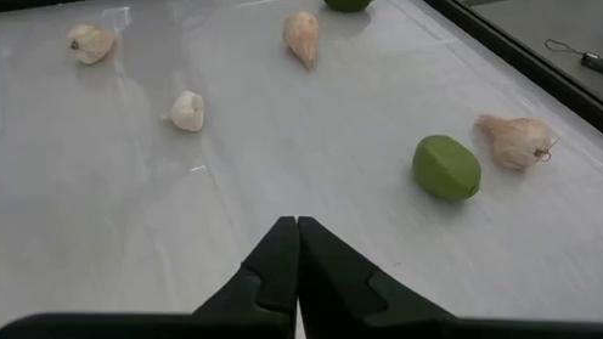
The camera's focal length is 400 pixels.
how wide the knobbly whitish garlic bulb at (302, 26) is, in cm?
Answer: My estimate is 4 centimetres.
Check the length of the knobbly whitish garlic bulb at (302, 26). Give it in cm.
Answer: 5 centimetres or so.
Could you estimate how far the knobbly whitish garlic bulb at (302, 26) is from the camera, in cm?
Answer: Looks like 43 centimetres.
